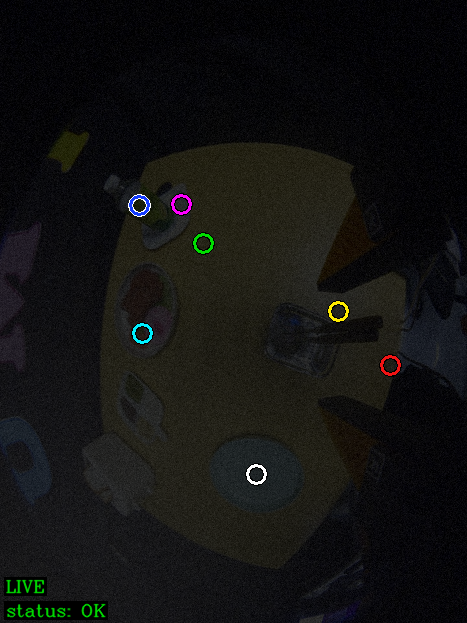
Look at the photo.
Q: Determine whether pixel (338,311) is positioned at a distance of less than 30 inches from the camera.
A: yes
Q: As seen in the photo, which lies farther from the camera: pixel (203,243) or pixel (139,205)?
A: Pixel (203,243) is the more distant one.
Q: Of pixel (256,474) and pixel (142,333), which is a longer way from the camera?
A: It's pixel (142,333).
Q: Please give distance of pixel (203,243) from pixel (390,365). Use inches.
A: roughly 18 inches
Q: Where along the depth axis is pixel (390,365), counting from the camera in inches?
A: That's 10 inches.
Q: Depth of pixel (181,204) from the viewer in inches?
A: About 16 inches.
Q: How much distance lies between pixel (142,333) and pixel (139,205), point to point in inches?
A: My estimate is 11 inches.
